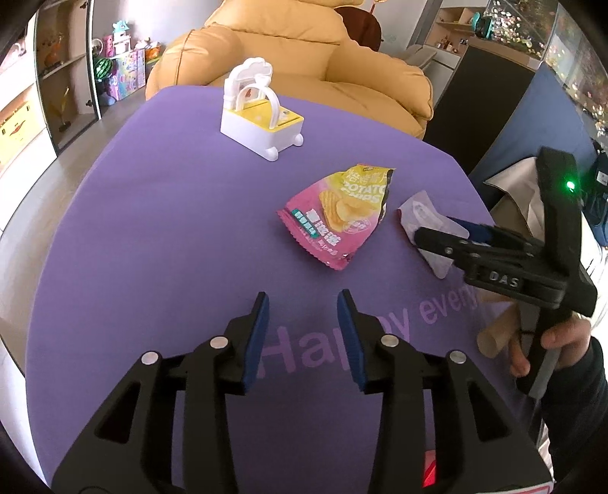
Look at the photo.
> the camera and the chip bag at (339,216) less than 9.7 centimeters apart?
no
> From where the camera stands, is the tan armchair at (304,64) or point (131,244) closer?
point (131,244)
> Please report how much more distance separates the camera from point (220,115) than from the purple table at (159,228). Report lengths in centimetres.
roughly 9.2 centimeters
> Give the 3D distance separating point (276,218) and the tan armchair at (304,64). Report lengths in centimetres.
roughly 77.9 centimeters
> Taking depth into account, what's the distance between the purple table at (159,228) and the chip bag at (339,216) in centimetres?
roughly 12.1 centimeters
